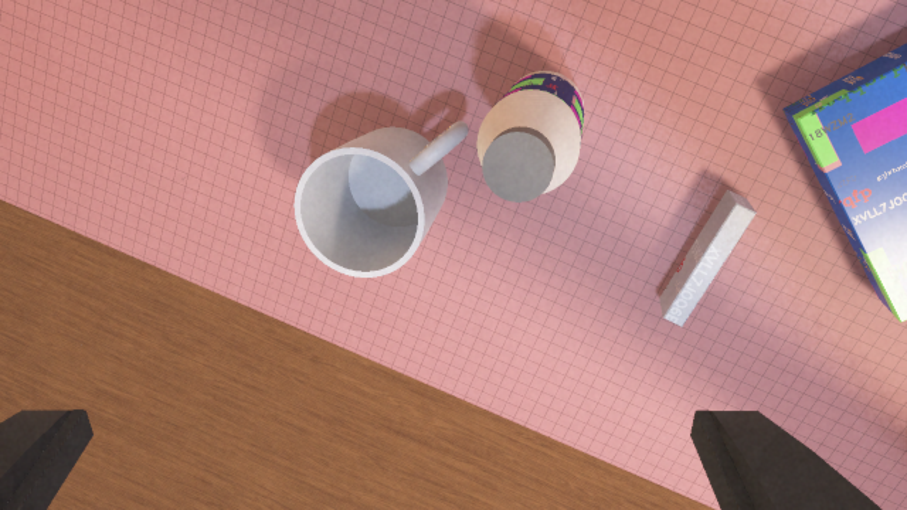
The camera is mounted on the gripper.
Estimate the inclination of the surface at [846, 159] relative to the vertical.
90°.

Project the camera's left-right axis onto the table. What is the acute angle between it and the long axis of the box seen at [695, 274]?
66°.

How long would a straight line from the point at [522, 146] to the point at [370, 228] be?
192 mm.

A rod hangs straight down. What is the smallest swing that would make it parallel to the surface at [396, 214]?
90°.

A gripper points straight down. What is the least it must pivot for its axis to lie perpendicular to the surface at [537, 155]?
0°.

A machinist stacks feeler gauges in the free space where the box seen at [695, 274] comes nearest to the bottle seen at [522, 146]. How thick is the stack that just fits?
95 mm.

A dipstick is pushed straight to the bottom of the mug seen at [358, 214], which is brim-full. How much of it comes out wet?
76 mm.

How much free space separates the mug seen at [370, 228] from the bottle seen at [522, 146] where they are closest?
15 mm.

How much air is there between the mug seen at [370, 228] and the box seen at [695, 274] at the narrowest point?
151 mm.

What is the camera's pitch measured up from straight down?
23°.

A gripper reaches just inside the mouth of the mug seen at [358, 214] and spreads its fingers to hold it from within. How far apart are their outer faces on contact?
68 mm.

